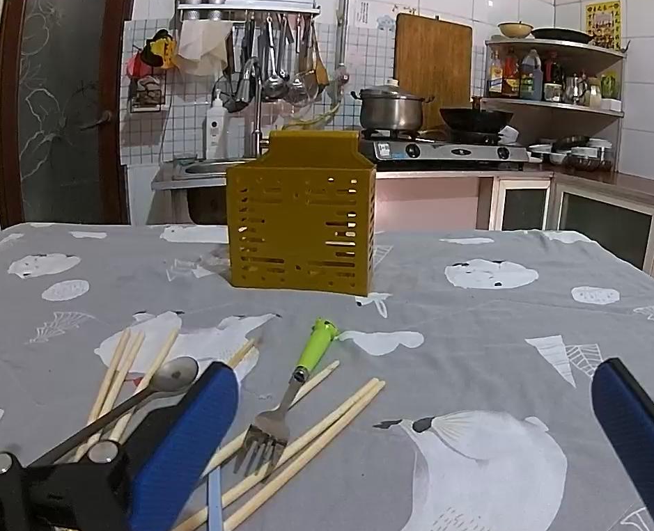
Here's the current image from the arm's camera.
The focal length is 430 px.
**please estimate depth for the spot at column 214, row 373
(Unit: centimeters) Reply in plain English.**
The depth of the spot at column 214, row 373 is 10.5 cm.

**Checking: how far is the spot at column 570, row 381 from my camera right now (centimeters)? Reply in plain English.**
Measured from the camera, the spot at column 570, row 381 is 27.1 cm away.

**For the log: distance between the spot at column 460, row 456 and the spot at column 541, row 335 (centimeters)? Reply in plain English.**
A straight line from the spot at column 460, row 456 to the spot at column 541, row 335 would be 17.5 cm long.

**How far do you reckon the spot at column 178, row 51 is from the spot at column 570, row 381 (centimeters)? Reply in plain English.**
The vector from the spot at column 178, row 51 to the spot at column 570, row 381 has a length of 159.6 cm.

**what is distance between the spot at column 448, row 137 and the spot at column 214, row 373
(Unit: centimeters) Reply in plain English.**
A straight line from the spot at column 448, row 137 to the spot at column 214, row 373 would be 177.2 cm long.

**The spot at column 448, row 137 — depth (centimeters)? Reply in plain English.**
In camera coordinates, the spot at column 448, row 137 has a depth of 169.8 cm.

